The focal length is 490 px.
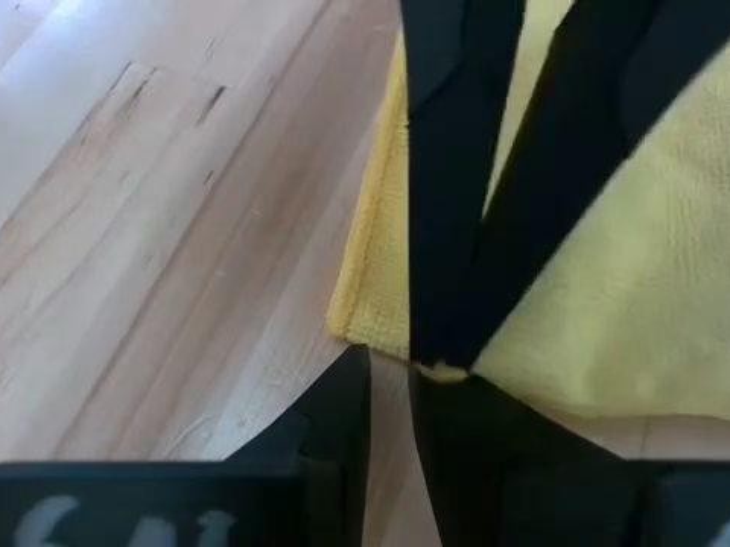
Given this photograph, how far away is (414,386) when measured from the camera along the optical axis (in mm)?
97

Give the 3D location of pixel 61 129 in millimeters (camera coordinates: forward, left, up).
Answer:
(155, 99, 47)

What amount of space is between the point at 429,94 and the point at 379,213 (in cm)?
7.1

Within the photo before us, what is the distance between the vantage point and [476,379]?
86 mm

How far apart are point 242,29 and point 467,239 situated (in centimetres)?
13.8

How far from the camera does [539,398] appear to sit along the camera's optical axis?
0.112 metres

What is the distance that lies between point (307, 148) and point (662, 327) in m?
0.102

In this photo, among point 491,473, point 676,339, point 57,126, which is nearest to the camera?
point 491,473

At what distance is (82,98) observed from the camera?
16.0 cm

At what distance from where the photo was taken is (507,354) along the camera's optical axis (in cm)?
11.3

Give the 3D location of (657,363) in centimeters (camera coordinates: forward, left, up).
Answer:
(10.9, -6.3, -2.0)

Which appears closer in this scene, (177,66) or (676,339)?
(676,339)

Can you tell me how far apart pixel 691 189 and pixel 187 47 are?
15.8 centimetres

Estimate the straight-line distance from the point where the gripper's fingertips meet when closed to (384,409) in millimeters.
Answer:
12

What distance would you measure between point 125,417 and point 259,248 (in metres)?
0.054

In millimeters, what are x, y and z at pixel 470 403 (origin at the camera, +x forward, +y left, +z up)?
(75, -16, -20)

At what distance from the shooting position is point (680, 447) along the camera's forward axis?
10.8cm

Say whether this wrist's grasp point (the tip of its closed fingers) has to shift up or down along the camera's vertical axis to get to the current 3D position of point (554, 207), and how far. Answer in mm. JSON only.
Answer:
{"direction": "up", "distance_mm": 29}

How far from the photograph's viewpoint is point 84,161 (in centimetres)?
14.9

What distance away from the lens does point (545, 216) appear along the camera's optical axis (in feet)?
0.224

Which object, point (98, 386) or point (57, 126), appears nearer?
point (98, 386)

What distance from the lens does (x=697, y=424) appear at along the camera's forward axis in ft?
0.359

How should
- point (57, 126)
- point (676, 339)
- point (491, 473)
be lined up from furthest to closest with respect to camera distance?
point (57, 126) → point (676, 339) → point (491, 473)

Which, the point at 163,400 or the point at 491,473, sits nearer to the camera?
the point at 491,473

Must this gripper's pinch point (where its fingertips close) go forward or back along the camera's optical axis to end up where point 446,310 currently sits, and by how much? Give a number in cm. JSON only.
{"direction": "back", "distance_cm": 3.0}

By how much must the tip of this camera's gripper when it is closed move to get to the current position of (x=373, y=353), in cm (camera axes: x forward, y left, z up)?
(1.0, 0.3, 0.1)

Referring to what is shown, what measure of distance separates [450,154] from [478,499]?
0.046 meters
